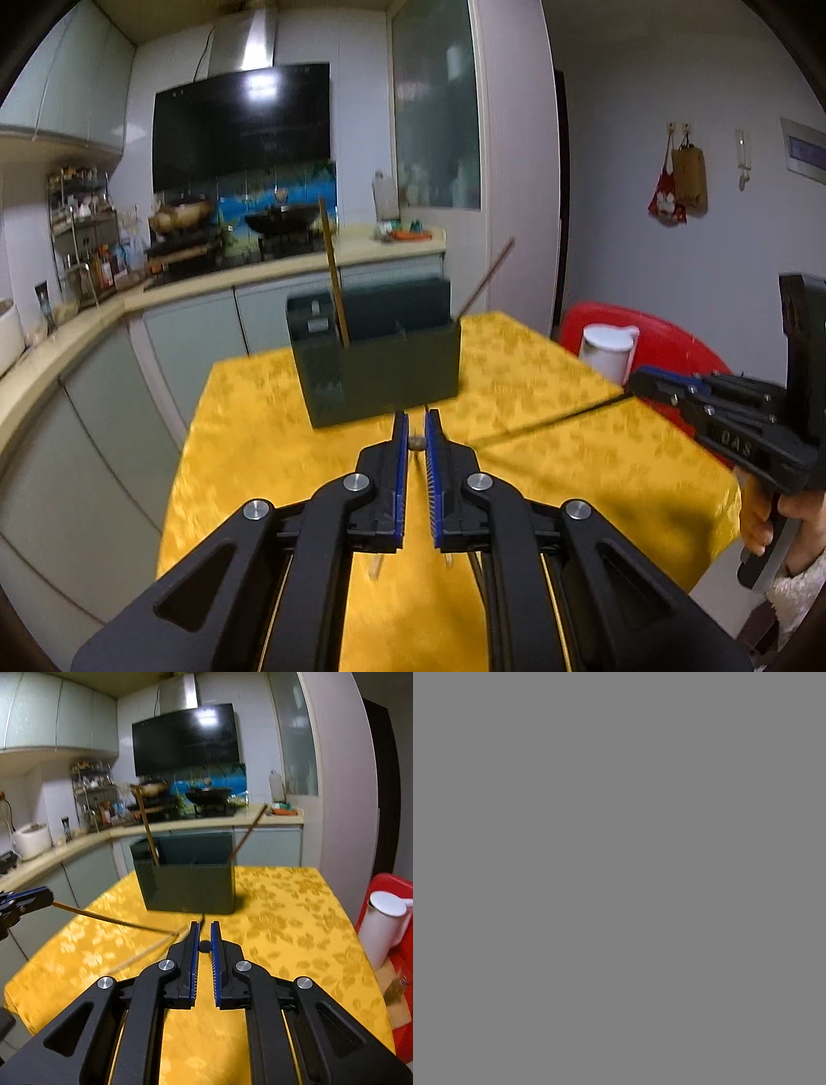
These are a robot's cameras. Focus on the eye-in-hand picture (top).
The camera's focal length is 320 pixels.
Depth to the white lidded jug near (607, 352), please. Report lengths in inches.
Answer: Approx. 24.4 inches
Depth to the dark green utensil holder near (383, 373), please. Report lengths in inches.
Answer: Approx. 15.2 inches
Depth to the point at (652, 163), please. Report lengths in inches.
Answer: Approx. 49.5 inches
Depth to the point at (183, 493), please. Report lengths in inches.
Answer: Approx. 10.7 inches
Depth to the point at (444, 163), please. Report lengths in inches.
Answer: Approx. 39.8 inches
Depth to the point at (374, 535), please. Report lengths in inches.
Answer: Approx. 2.5 inches
